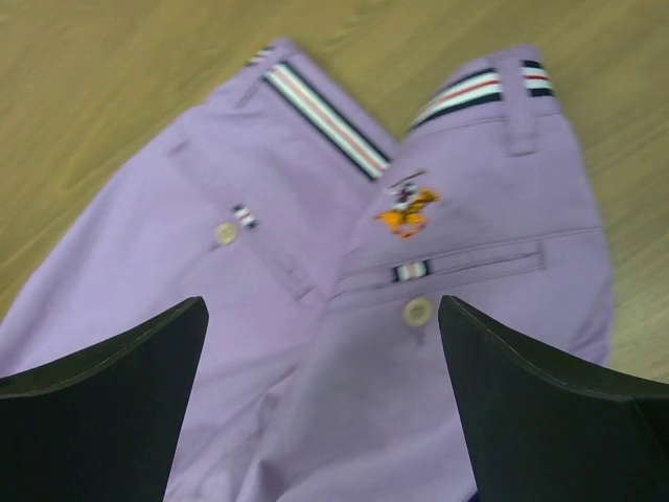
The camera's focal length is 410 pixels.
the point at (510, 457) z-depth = 0.090 m.
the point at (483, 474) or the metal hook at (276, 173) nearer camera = No metal hook in this image.
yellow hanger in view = No.
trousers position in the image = (345, 345)
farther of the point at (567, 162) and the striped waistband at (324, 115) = The striped waistband at (324, 115).
